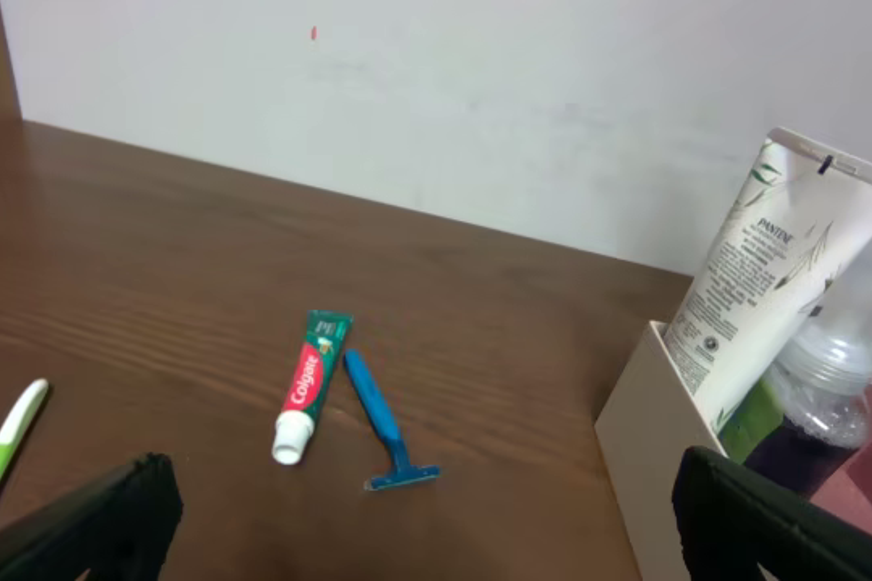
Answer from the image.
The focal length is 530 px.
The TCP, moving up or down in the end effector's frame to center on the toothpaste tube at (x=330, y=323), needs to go 11.9 cm down.
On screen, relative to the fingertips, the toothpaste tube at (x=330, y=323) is higher.
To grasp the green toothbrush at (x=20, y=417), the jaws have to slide left.
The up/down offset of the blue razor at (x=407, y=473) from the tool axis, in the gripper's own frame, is 14.8 cm down.
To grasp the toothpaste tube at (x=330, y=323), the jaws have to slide left.
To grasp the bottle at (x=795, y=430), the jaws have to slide right.
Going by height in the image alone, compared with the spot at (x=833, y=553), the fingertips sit higher.
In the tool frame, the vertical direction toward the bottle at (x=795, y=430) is down.
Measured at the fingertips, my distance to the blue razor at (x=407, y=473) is 20.9 cm.
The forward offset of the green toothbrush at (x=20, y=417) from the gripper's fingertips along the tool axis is 14.6 cm.
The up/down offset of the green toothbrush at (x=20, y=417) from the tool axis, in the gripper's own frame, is 10.8 cm down.
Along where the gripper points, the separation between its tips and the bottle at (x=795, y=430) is 12.9 cm.
